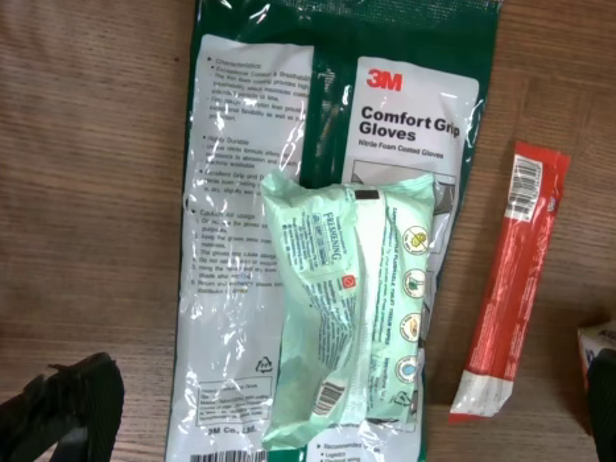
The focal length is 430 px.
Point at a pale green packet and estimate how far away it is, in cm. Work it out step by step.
Position in the image: (347, 229)
Edge pixels: (348, 185), (348, 423)
Size in pixels = 423 - 185 = 238 px
Physical size ~ 10.8 cm
Distance = focal length * physical size / size in pixels = 430 * 10.8 / 238 = 19.5 cm
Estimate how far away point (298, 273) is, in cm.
17.3
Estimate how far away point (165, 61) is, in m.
0.199
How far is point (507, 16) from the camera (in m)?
0.216
